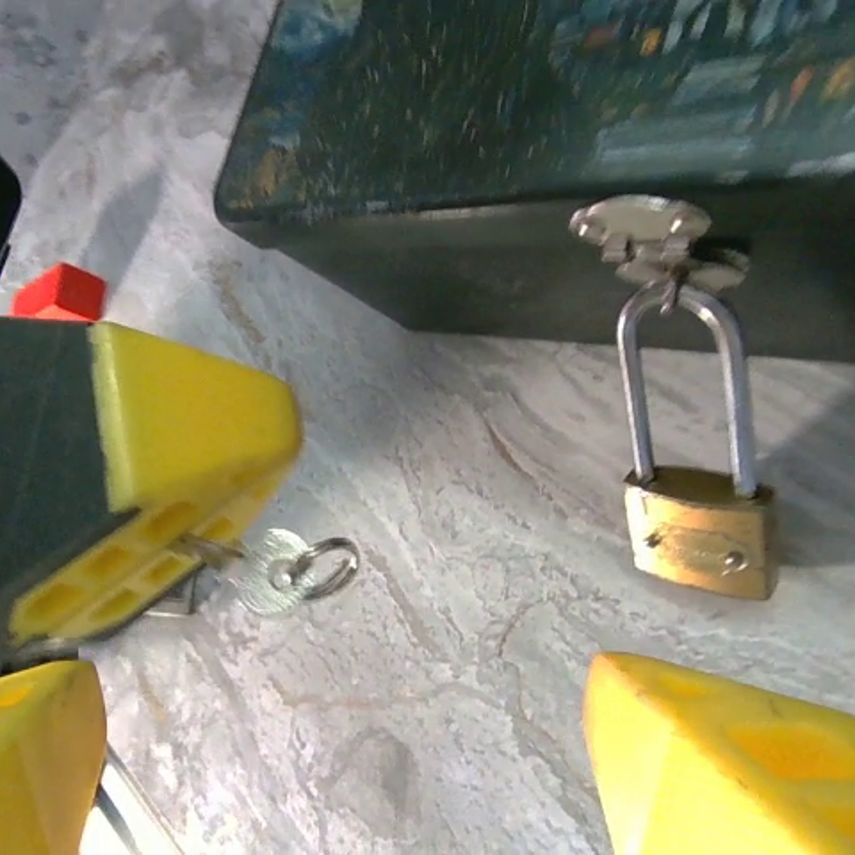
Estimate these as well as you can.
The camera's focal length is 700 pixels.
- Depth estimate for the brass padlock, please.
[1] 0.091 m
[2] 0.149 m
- 2
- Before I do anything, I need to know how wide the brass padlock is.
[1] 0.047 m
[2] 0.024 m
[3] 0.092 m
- 2
